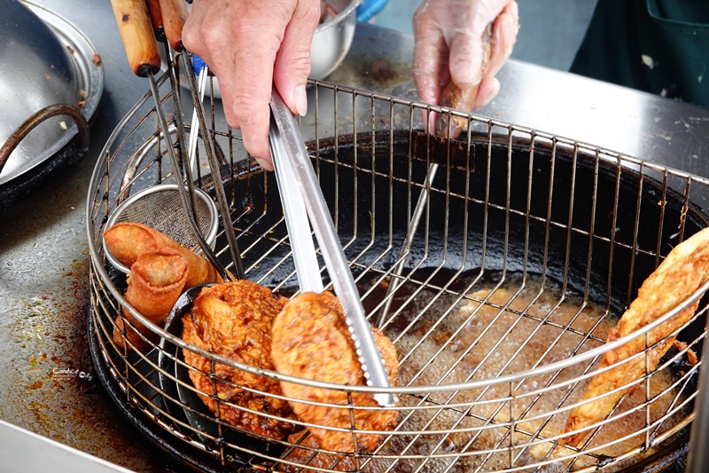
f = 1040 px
Give me the depth of the wire skimmer strainer near (167,216).
Options: 584mm | 880mm | 1325mm | 1997mm
Answer: 880mm
Need depth of the stainless steel tongs near (322,224) from the camera.
Options: 412mm | 1058mm | 257mm | 660mm
Answer: 660mm
Any idea how far the fried oyster fritter near (330,362) is from point (545,82)?
Options: 127mm | 504mm | 63mm | 253mm
Answer: 504mm
